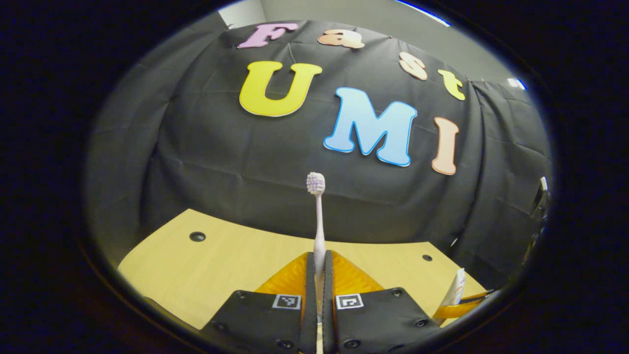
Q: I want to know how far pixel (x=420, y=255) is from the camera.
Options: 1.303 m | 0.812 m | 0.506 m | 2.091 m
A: 0.506 m
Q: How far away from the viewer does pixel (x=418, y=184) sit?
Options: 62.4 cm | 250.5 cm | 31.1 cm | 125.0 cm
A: 62.4 cm
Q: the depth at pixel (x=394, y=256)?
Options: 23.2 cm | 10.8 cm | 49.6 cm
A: 49.6 cm
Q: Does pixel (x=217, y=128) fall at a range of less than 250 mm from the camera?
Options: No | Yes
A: No
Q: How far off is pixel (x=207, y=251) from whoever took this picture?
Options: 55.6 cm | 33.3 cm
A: 33.3 cm
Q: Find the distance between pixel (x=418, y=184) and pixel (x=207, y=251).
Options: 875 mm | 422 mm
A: 875 mm
